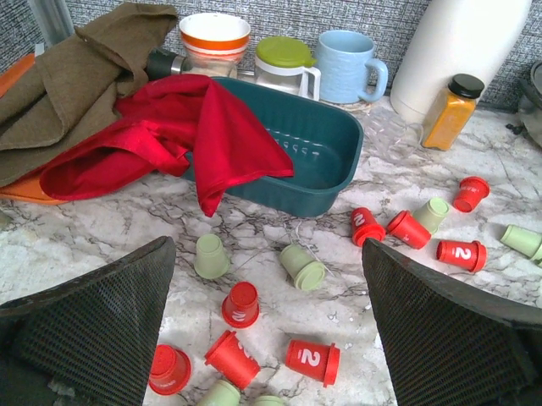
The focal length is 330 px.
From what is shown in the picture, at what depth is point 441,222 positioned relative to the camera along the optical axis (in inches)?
16.62

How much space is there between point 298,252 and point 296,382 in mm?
120

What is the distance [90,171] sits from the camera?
1.254ft

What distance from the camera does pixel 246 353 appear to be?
0.280 meters

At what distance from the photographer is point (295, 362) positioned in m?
0.280

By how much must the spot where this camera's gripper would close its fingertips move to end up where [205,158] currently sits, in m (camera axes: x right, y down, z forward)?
(-0.057, -0.062, 0.171)

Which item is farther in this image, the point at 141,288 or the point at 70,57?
the point at 70,57

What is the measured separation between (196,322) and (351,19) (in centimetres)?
54.9

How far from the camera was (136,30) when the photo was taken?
0.527 m

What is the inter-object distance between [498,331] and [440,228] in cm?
39.4

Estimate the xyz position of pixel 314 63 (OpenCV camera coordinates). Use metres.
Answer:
(0.065, -0.209, 0.488)

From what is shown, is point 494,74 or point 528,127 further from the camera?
point 528,127

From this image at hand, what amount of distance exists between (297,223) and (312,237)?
25 millimetres

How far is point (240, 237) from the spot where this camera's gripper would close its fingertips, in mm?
233

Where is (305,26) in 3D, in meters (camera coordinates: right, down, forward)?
(0.062, -0.317, 0.588)

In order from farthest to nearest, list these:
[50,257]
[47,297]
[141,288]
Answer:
[50,257] > [141,288] > [47,297]

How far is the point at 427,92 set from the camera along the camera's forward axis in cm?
49.8

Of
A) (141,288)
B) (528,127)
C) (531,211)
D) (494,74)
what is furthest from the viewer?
(528,127)

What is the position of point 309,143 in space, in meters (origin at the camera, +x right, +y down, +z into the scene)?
(0.056, -0.089, 0.483)

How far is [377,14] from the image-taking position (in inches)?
22.33

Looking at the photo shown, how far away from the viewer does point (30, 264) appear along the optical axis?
0.336 metres

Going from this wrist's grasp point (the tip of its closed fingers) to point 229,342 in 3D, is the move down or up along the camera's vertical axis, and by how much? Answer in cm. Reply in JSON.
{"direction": "down", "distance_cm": 9.8}

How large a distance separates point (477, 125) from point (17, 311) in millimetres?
666

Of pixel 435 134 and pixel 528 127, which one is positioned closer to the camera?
pixel 435 134

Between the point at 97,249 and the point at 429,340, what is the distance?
0.351m

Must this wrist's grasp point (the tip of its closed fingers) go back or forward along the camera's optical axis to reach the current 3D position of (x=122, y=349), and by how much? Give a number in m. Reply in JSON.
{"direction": "back", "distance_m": 0.053}

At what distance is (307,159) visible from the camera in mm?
467
